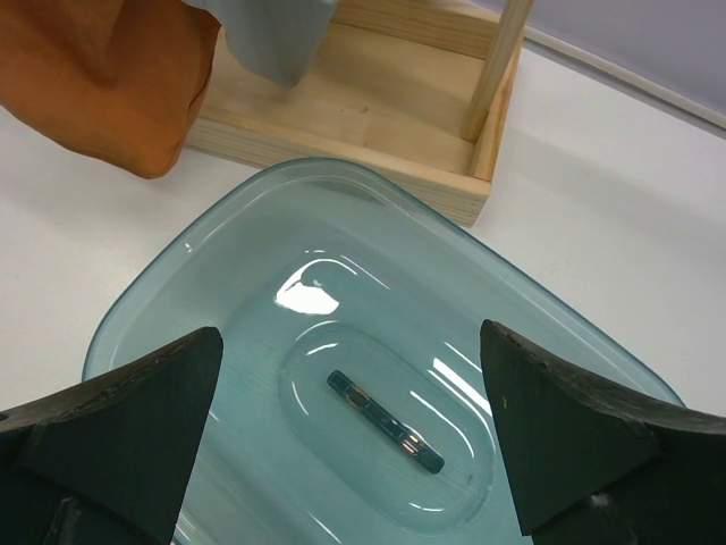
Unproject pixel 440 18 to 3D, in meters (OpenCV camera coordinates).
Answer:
(0.081, -0.276, 0.478)

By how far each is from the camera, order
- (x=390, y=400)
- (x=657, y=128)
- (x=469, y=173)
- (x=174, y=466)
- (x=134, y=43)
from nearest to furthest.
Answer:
(x=174, y=466)
(x=134, y=43)
(x=390, y=400)
(x=469, y=173)
(x=657, y=128)

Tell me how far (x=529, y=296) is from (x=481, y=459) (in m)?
0.129

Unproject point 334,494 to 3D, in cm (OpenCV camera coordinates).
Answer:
(-2.2, 15.6, 31.8)

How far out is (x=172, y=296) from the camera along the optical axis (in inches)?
12.07

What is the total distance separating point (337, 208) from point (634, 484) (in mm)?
317

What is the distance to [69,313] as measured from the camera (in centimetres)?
36.2

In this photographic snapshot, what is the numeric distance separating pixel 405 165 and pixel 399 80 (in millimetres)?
157

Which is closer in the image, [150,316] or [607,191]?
[150,316]

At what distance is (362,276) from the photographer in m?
0.387

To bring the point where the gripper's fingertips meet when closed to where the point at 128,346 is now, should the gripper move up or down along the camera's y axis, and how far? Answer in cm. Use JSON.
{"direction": "down", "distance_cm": 2.7}

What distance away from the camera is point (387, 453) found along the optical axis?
330 millimetres

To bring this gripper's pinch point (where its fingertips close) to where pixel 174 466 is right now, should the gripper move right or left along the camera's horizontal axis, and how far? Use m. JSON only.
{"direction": "left", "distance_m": 0.043}

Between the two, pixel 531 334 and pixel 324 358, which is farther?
pixel 324 358

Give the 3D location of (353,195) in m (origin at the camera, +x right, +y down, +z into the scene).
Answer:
(-0.009, -0.061, 0.341)

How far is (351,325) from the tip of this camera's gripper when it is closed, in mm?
221

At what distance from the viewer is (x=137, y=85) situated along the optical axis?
0.292m

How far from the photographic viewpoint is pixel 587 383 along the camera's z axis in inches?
3.59

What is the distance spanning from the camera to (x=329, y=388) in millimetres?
347

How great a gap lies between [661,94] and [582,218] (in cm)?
21.8

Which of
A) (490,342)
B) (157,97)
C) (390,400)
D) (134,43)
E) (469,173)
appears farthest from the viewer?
(469,173)

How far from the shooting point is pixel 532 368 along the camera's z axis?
0.332 feet

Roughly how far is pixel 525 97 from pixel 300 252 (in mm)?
312

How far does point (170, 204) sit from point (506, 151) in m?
0.333

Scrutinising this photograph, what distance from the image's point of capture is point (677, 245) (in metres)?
0.425

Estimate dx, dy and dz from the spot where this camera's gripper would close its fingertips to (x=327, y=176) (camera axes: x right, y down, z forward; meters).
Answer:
(-0.023, -0.092, 0.180)

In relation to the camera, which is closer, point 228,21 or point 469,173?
point 228,21
